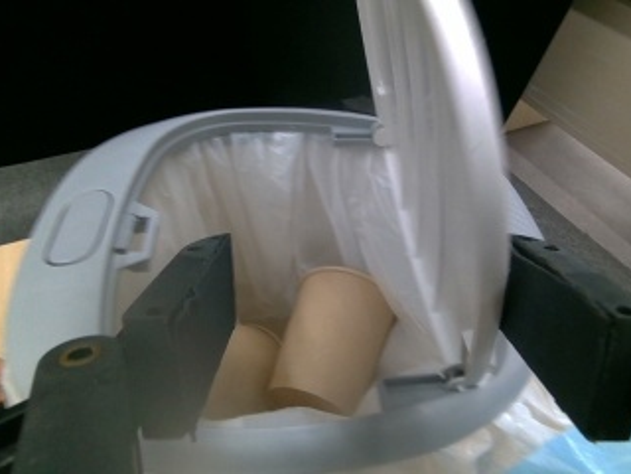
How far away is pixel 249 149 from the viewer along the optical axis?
0.837 feet

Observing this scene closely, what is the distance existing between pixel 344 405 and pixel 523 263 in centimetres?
18.0

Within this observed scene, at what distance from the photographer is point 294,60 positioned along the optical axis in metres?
1.175

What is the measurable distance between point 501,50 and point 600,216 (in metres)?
0.893

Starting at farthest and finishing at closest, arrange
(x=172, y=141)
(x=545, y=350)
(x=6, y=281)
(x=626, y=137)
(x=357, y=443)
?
(x=626, y=137)
(x=6, y=281)
(x=172, y=141)
(x=357, y=443)
(x=545, y=350)

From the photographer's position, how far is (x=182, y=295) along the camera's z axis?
0.078 metres

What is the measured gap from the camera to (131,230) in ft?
0.609

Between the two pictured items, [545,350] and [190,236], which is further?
[190,236]

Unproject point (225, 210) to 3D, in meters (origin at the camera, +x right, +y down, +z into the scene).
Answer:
(-0.057, -0.017, 0.276)

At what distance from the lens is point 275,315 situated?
1.083 feet

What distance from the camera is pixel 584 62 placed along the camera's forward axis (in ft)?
4.529

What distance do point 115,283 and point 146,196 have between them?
0.060 m

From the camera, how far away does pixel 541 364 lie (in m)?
0.083

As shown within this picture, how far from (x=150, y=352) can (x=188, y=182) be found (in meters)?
0.195

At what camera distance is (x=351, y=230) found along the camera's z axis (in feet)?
0.902

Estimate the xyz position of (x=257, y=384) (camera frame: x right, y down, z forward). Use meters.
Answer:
(-0.037, 0.094, 0.277)

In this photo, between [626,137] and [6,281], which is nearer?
[6,281]

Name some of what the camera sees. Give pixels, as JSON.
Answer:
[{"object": "raised lid", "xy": [434, 168]}]
